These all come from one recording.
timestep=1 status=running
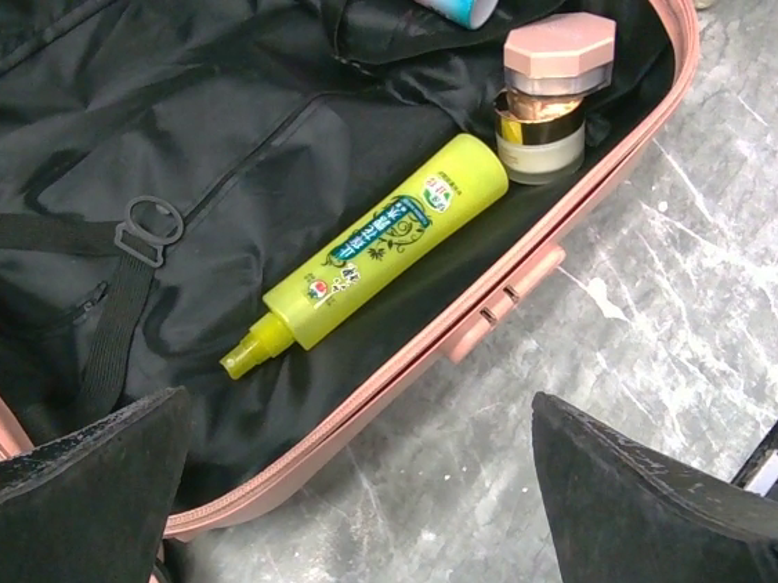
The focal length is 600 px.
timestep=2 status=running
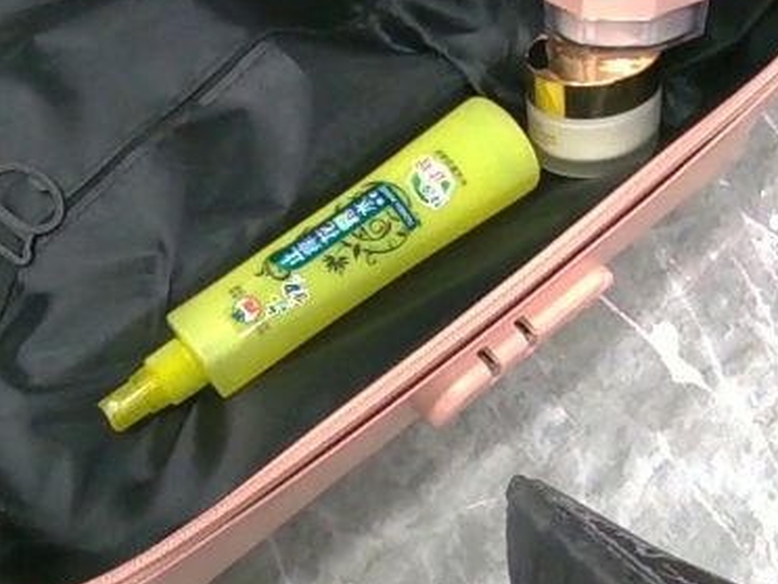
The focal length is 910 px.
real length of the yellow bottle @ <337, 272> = 8.3 inches.
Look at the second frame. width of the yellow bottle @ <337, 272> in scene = 1.6 inches.
